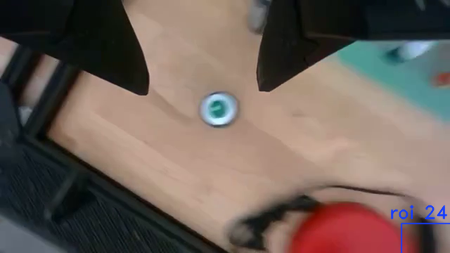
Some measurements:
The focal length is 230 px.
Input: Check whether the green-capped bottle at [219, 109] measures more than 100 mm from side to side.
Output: no
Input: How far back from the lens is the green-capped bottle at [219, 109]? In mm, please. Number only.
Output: 279
